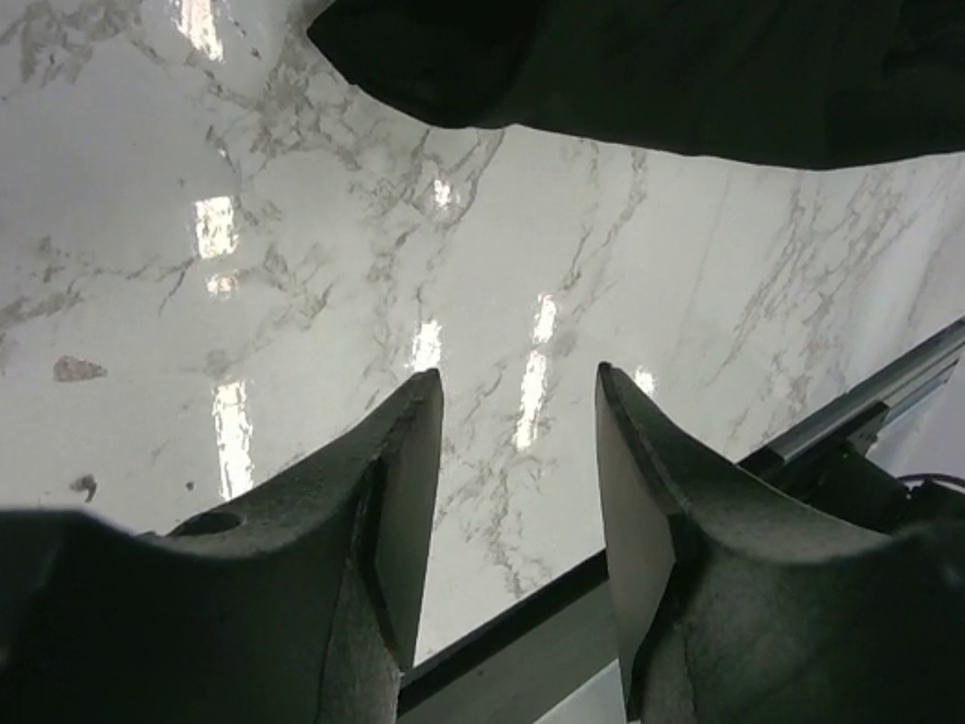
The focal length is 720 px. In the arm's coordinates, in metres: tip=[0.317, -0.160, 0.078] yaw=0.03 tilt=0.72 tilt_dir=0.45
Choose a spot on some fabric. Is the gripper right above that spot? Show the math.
Fabric: at (772, 6)
Spot straight below the gripper: (357, 253)
Offset right in the image: about 0.157 m
Offset up in the image: about 0.042 m
Image right, in the arm's axes = (cos(yaw), sin(yaw)) = (cos(0.03), sin(0.03)) = (1.000, 0.030)
Image up, in the arm's axes = (-sin(yaw), cos(yaw)) = (-0.030, 1.000)
Move = offset right * image right + offset up * image up = 0.157 * (1.000, 0.030) + 0.042 * (-0.030, 1.000) = (0.156, 0.047) m
New position = tip + move = (0.317, -0.160) + (0.156, 0.047) = (0.473, -0.113) m
Distance to move = sqrt(0.156^2 + 0.047^2) = 0.163 m
Lined up (within 0.02 m)? 0.163 >= 0.02, so no
